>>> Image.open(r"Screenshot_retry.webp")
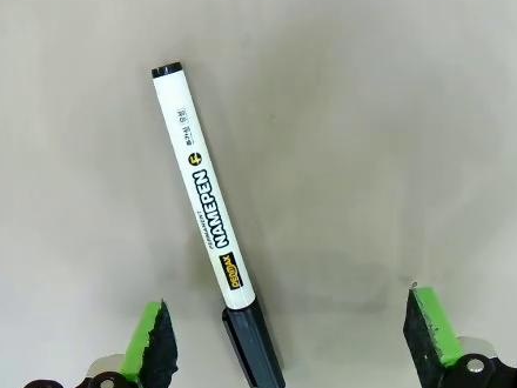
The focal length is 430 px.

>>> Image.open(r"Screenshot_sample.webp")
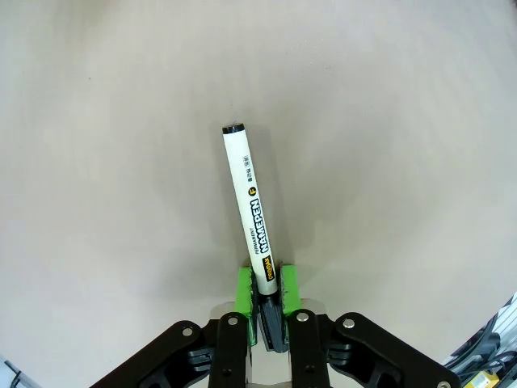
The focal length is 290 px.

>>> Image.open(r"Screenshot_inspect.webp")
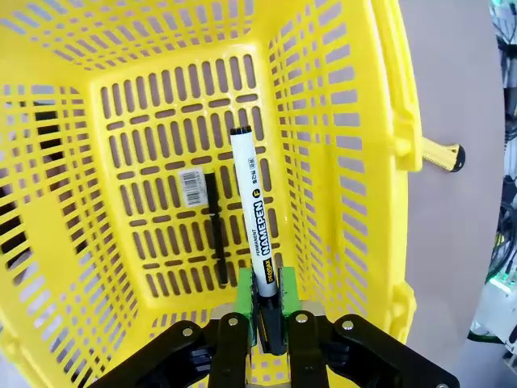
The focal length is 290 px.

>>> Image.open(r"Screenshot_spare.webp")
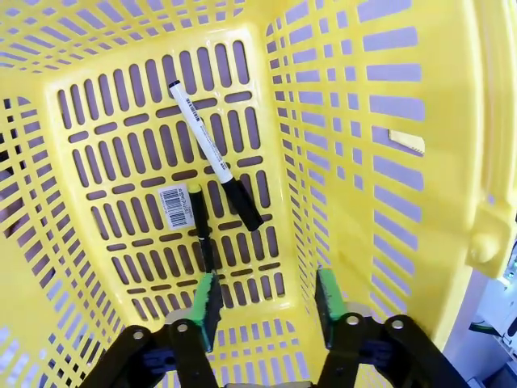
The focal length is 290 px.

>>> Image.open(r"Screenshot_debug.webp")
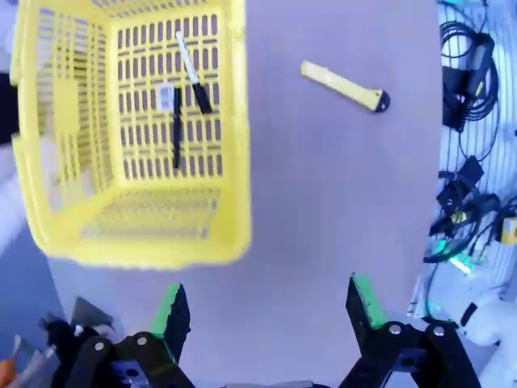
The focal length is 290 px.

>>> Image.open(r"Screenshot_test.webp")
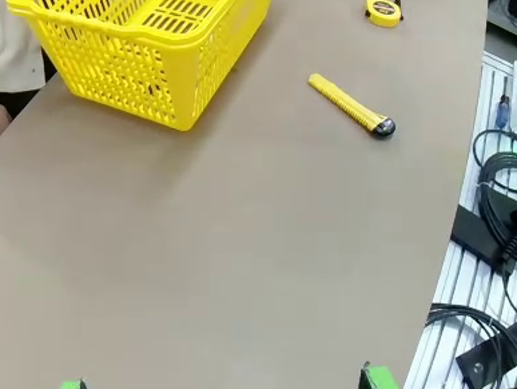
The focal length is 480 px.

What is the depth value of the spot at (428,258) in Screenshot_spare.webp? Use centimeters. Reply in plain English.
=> The camera sees the spot at (428,258) in Screenshot_spare.webp at a depth of 9.0 cm.
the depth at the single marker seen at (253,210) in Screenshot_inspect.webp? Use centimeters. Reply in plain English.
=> The single marker seen at (253,210) in Screenshot_inspect.webp sits 13.2 cm from the camera.
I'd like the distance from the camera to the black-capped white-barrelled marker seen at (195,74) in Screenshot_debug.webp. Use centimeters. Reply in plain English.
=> The z-distance from the camera to the black-capped white-barrelled marker seen at (195,74) in Screenshot_debug.webp is 39.3 cm.
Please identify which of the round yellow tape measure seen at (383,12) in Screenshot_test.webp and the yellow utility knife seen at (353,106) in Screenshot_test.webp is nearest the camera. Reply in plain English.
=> Looking at the round yellow tape measure seen at (383,12) in Screenshot_test.webp and the yellow utility knife seen at (353,106) in Screenshot_test.webp, what sits nearer the lens is the yellow utility knife.
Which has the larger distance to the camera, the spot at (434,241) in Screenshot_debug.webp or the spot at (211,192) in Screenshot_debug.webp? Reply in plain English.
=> Of the pair the spot at (434,241) in Screenshot_debug.webp and the spot at (211,192) in Screenshot_debug.webp, the one farther out is the spot at (434,241) in Screenshot_debug.webp.
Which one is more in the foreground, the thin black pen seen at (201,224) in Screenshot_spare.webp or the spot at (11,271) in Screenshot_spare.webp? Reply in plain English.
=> Weighing the thin black pen seen at (201,224) in Screenshot_spare.webp against the spot at (11,271) in Screenshot_spare.webp for camera distance, the nearer is the spot at (11,271) in Screenshot_spare.webp.
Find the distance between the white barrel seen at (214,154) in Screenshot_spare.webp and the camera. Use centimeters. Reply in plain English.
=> The white barrel seen at (214,154) in Screenshot_spare.webp appears at a camera distance of 22.4 cm.
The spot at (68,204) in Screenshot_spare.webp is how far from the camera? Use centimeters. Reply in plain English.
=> The spot at (68,204) in Screenshot_spare.webp appears at a camera distance of 21.8 cm.
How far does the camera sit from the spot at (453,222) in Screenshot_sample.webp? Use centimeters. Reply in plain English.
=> Seen from the camera, the spot at (453,222) in Screenshot_sample.webp lies at a depth of 14.1 cm.
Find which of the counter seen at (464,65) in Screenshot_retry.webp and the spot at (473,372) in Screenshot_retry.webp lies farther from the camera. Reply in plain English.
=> Of the counter seen at (464,65) in Screenshot_retry.webp and the spot at (473,372) in Screenshot_retry.webp, the one with the larger depth is the counter seen at (464,65) in Screenshot_retry.webp.
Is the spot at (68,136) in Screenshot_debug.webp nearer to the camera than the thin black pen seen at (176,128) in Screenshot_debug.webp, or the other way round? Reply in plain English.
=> Of the thin black pen seen at (176,128) in Screenshot_debug.webp and the spot at (68,136) in Screenshot_debug.webp, nearest the camera position is the spot at (68,136) in Screenshot_debug.webp.
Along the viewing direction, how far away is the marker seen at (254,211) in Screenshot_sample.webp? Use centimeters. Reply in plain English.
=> From the lens, the marker seen at (254,211) in Screenshot_sample.webp is about 13.4 cm away.
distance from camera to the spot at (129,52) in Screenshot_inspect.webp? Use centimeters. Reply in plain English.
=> The picture puts the spot at (129,52) in Screenshot_inspect.webp at a depth of 22.3 cm.
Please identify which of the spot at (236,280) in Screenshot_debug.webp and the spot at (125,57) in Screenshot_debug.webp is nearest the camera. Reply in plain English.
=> Of the spot at (236,280) in Screenshot_debug.webp and the spot at (125,57) in Screenshot_debug.webp, the lower depth value goes to the spot at (125,57) in Screenshot_debug.webp.
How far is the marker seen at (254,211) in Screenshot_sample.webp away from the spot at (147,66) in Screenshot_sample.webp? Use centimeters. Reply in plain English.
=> The segment joining the marker seen at (254,211) in Screenshot_sample.webp and the spot at (147,66) in Screenshot_sample.webp has a length of 8.6 cm.
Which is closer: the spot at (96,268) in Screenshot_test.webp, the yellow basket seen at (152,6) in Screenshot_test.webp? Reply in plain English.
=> Comparing the spot at (96,268) in Screenshot_test.webp with the yellow basket seen at (152,6) in Screenshot_test.webp, the nearer to the camera is the spot at (96,268) in Screenshot_test.webp.
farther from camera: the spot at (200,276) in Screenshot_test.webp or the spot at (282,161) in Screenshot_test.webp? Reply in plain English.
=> Comparing the spot at (200,276) in Screenshot_test.webp with the spot at (282,161) in Screenshot_test.webp, the object at greater depth is the spot at (282,161) in Screenshot_test.webp.
